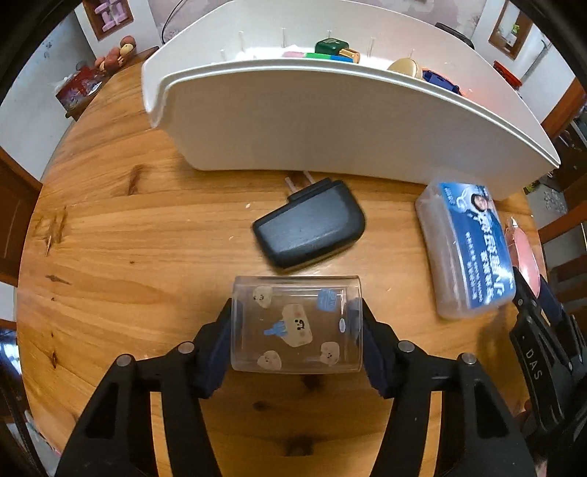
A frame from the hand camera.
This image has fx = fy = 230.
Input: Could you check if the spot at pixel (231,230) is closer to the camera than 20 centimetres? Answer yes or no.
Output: Yes
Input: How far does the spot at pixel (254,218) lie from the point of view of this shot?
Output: Roughly 13.9 centimetres
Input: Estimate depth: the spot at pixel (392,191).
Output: Roughly 14.8 centimetres
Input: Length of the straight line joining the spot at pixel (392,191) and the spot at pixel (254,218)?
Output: Roughly 9.8 centimetres
